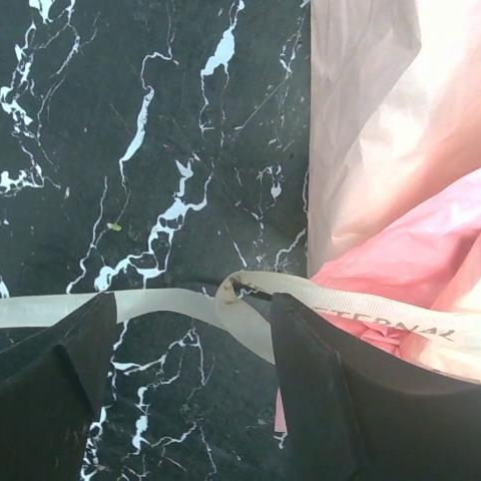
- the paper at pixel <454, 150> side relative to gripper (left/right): Right.
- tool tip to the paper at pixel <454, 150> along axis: 6 centimetres.
